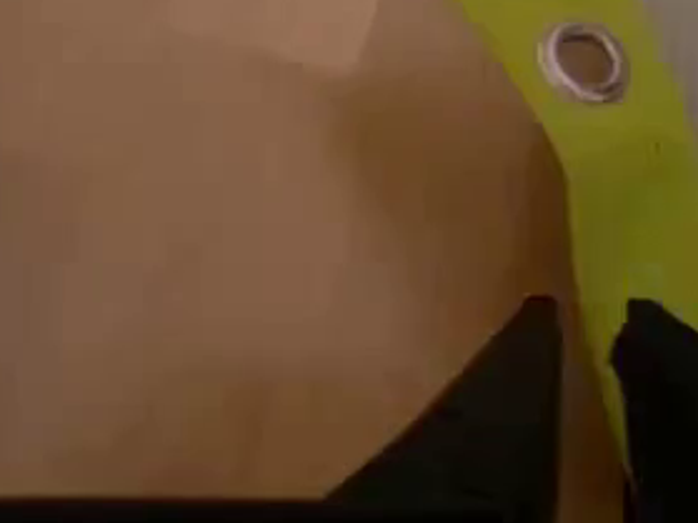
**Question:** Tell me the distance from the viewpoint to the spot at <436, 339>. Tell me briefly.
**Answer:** In camera coordinates, the spot at <436, 339> has a depth of 181 mm.

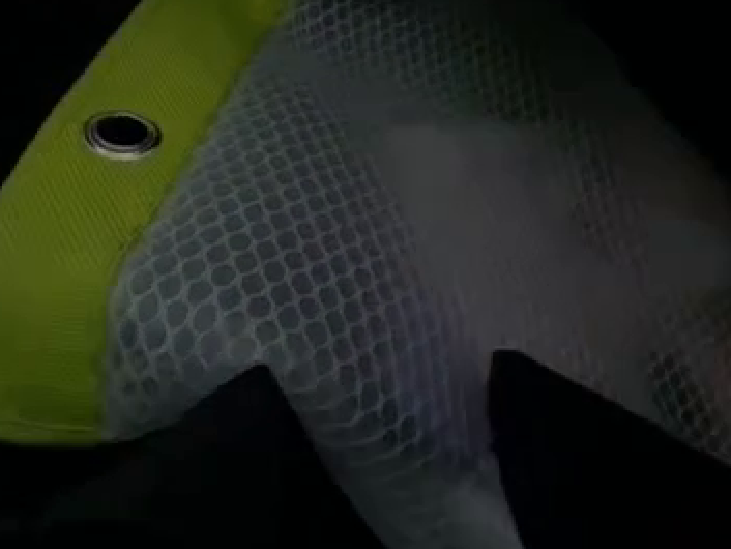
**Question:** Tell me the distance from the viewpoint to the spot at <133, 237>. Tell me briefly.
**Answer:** In camera coordinates, the spot at <133, 237> has a depth of 100 mm.

